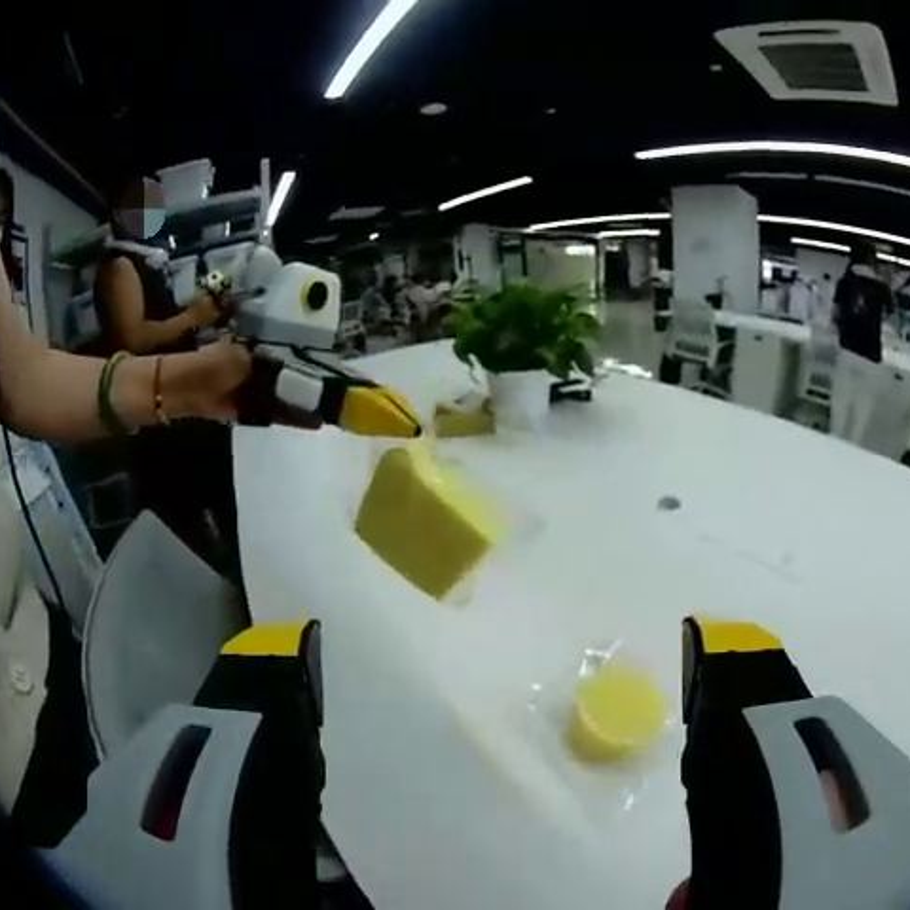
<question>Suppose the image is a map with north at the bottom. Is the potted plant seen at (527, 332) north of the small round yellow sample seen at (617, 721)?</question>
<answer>No</answer>
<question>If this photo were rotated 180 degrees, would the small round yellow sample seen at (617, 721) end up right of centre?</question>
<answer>No</answer>
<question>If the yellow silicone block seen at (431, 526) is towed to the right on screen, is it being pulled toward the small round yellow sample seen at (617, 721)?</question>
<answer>Yes</answer>
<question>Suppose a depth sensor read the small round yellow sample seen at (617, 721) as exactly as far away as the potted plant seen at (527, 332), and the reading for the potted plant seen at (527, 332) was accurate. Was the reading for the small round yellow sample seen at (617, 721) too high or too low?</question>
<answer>Too high</answer>
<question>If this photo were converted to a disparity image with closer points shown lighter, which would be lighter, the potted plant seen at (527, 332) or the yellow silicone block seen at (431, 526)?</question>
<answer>The yellow silicone block</answer>
